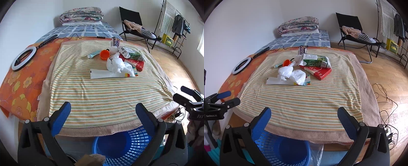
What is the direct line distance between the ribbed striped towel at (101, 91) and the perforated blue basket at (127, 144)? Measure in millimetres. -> approx. 419 mm
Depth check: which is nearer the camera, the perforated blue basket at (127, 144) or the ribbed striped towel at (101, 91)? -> the ribbed striped towel
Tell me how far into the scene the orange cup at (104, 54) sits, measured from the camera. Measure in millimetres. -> approx. 344 mm
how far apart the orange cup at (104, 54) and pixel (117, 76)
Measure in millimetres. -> approx. 121 mm
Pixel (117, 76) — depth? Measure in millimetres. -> approx. 299 mm
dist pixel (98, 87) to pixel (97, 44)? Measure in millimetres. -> approx. 310 mm
